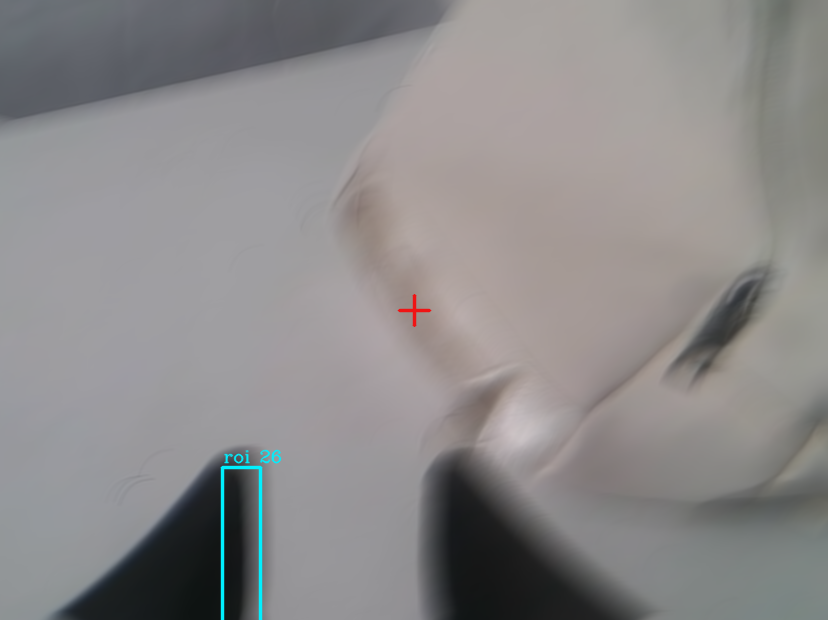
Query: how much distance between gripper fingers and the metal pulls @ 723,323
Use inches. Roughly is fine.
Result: The Euclidean distance from the gripper fingertips to the metal pulls @ 723,323 is 7 inches.
